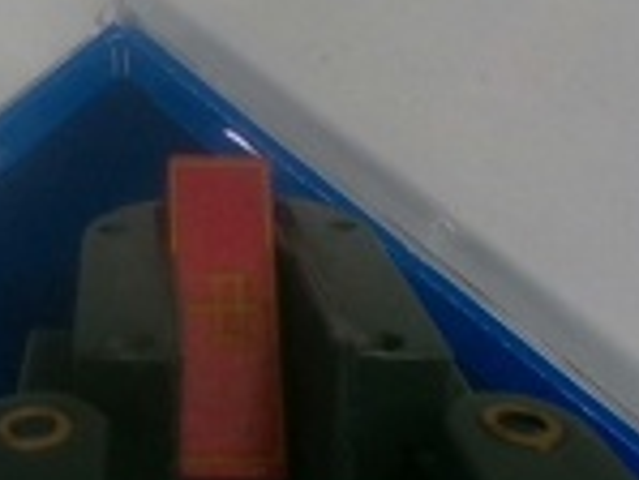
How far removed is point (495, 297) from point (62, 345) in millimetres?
101

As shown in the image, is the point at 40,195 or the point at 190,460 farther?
the point at 40,195

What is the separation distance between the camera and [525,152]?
0.602ft

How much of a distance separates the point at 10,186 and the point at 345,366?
0.291ft

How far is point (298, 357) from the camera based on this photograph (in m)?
0.089

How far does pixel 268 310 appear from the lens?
9.5 centimetres

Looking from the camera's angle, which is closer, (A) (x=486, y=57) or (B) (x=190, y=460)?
(B) (x=190, y=460)

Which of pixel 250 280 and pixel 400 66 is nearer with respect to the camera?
pixel 250 280

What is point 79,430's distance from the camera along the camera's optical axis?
0.228 feet

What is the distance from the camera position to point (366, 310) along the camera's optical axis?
84 mm

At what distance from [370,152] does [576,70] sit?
46 mm

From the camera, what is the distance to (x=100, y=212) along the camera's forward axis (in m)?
0.147

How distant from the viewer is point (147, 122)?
15.6 centimetres

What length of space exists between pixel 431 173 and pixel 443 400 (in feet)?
0.339

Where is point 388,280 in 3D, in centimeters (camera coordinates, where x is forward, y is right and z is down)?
(9.1, 0.6, 0.4)

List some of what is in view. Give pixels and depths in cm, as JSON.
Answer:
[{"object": "thin red block", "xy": [225, 336], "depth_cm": 9.3}]

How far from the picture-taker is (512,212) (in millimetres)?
177

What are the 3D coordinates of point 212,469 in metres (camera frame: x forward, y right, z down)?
(0.088, -0.010, 0.022)
